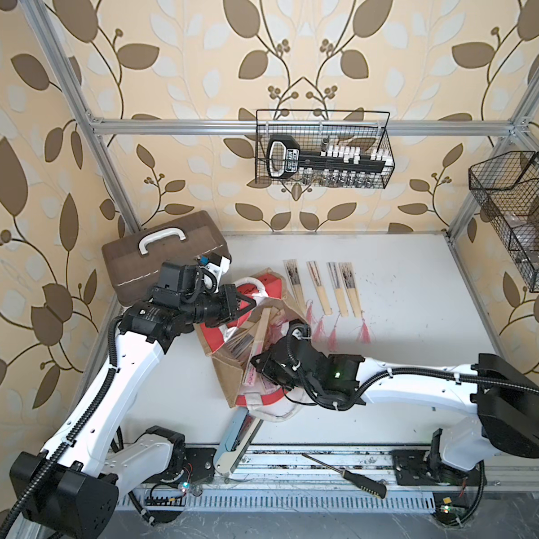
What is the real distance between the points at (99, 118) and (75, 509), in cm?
91.6
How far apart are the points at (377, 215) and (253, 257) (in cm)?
47.6
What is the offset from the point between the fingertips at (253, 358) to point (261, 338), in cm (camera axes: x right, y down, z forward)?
1.9, -4.1, 2.6
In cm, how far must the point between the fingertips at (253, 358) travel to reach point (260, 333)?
6.8
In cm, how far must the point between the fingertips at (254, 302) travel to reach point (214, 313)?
11.7
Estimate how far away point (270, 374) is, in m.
0.68
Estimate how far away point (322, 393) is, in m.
0.57
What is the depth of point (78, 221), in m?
0.92
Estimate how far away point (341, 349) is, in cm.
94.4
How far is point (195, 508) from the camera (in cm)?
70.5
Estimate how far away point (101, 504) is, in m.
0.41
